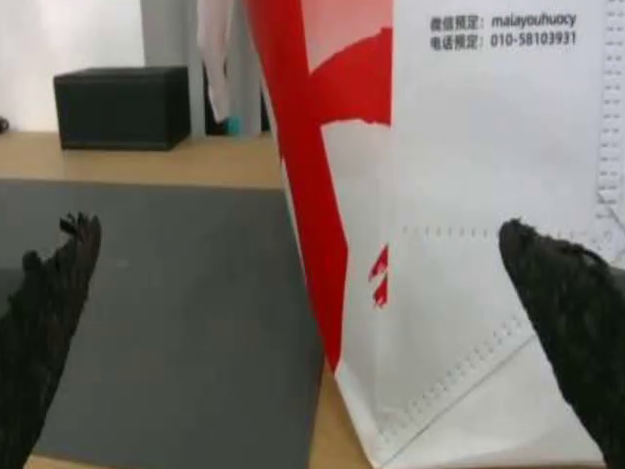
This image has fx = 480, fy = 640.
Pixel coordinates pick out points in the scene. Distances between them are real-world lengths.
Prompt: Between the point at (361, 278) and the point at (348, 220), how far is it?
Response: 2.3 cm

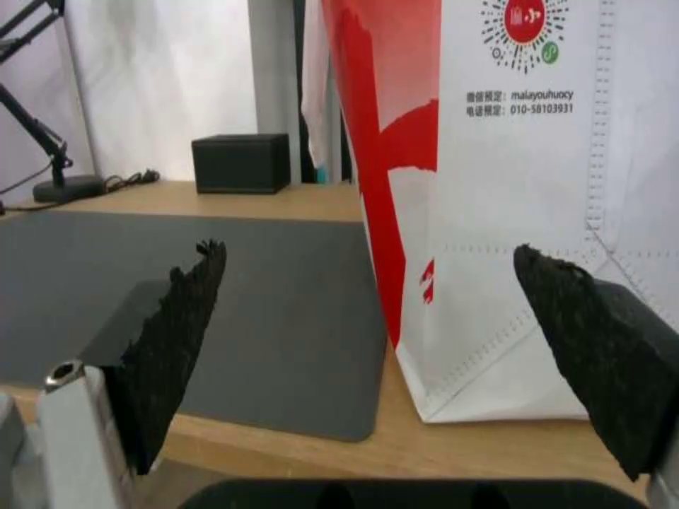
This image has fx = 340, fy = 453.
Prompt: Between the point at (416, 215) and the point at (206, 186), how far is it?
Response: 70.5 cm

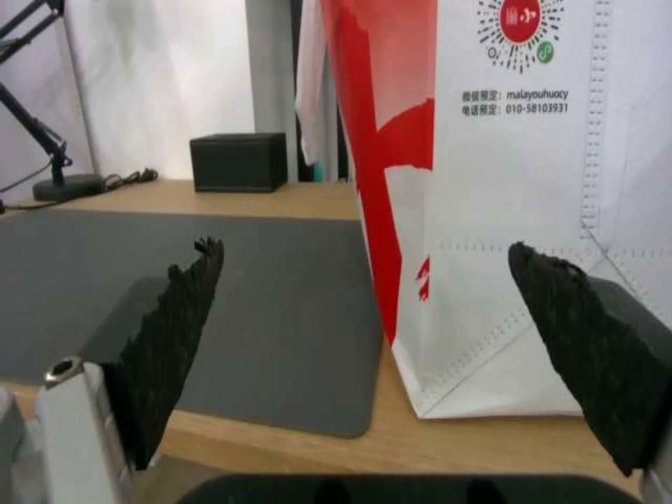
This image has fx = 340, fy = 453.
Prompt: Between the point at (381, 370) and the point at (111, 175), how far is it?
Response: 102.5 cm

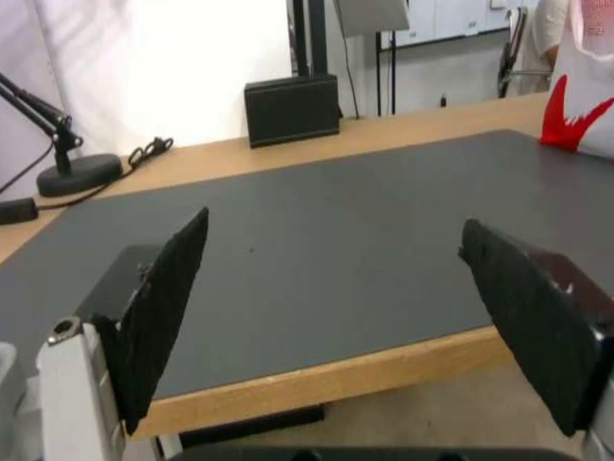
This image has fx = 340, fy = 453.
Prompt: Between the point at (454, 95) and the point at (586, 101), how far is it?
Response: 288.0 cm

